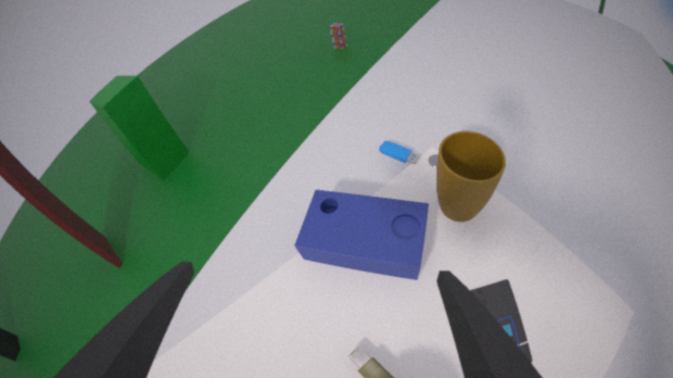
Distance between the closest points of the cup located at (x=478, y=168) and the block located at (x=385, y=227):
0.5 inches
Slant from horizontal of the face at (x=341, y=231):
0°
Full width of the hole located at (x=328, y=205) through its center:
0.7 inches
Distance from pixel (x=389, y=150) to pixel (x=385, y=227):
4.8 inches
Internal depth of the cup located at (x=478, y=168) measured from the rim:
2.9 inches
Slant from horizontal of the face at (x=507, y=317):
0°
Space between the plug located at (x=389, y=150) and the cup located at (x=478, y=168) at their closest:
1.8 inches
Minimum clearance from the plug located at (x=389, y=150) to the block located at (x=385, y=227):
2.9 inches
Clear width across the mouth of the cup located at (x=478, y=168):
2.3 inches
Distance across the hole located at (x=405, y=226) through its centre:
1.0 inches
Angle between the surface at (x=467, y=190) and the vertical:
1°
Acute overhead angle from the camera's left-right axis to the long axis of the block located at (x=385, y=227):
16°
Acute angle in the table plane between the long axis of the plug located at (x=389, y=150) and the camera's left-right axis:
38°
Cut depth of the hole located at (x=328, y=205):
0.7 inches
